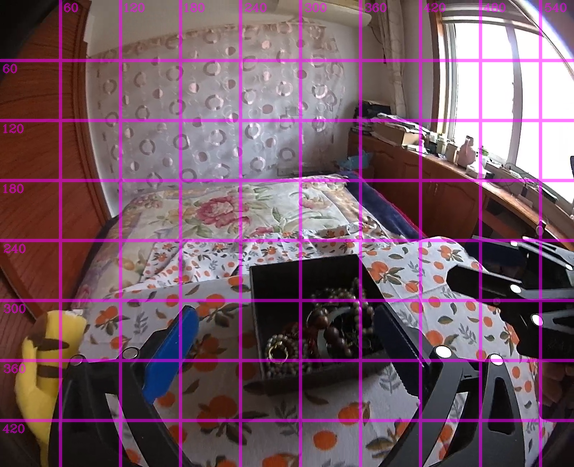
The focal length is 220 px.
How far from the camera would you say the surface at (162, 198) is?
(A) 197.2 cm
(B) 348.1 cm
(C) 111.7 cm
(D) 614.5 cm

C

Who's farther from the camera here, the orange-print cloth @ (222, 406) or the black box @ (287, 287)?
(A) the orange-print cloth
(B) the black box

B

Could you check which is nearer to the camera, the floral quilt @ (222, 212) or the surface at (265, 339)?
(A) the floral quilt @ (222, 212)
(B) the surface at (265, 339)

B

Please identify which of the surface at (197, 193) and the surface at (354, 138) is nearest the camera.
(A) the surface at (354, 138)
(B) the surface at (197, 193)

B

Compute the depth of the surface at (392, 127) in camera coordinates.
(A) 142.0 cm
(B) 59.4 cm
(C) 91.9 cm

A

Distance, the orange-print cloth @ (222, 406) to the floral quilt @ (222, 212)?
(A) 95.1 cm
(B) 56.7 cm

A

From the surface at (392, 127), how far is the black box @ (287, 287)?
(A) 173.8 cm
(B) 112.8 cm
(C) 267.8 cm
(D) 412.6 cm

A

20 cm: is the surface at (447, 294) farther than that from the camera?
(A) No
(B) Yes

B

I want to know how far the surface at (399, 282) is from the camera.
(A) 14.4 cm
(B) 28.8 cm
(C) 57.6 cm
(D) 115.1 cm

B

